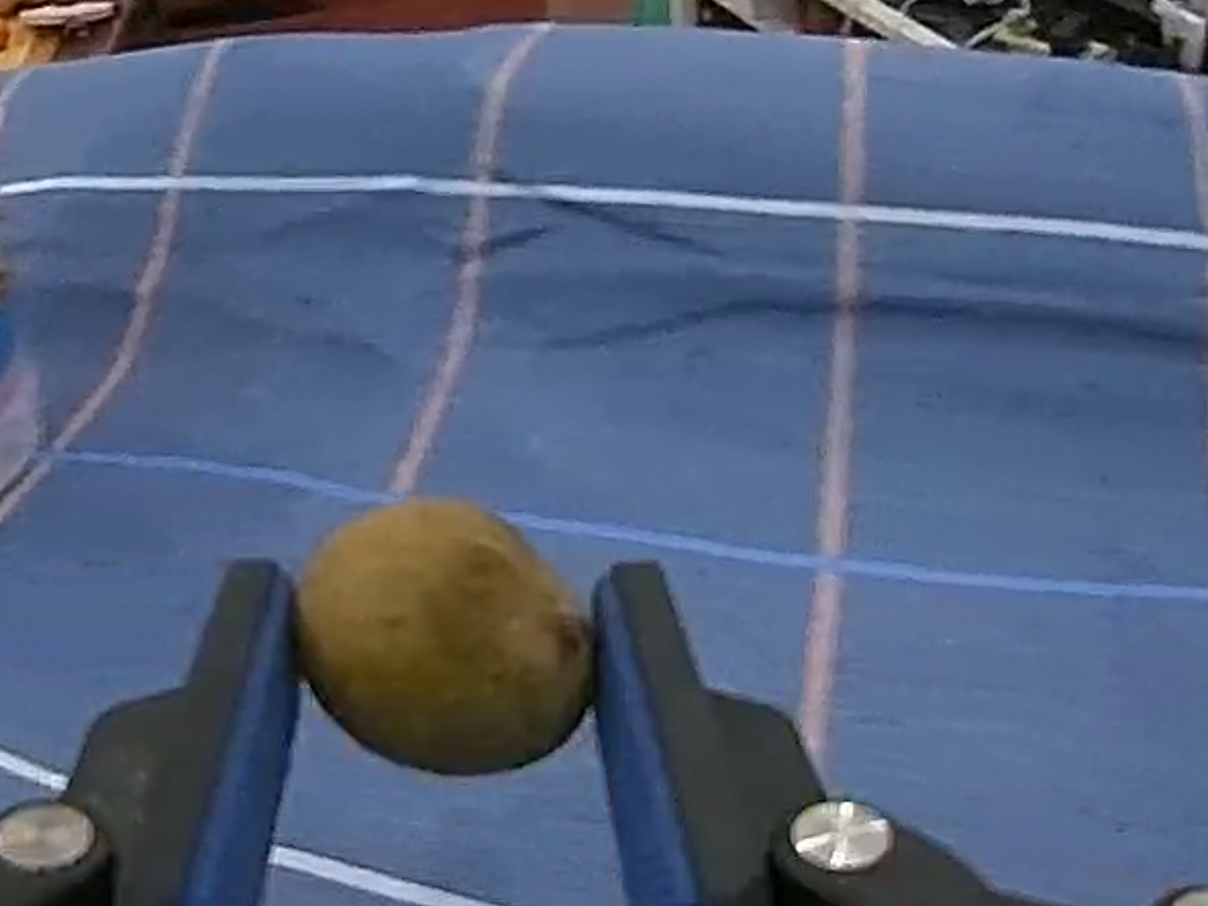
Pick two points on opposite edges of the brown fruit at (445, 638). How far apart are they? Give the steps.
Physical span ≈ 2.6 cm
Endpoints: (445, 500), (445, 776)
Apparent span = 776 - 500 = 276 px
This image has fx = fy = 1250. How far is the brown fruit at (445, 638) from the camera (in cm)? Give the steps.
Distance from the camera = focal length · physical span / apparent span = 1250 · 2.6 / 276 = 11.8 cm
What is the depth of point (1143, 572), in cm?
22.3
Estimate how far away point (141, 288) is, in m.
0.34
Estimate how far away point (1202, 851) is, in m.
0.16
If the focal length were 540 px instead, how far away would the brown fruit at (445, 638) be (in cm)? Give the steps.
Distance from the camera = focal length · physical span / apparent span = 540 · 2.6 / 276 = 5.1 cm
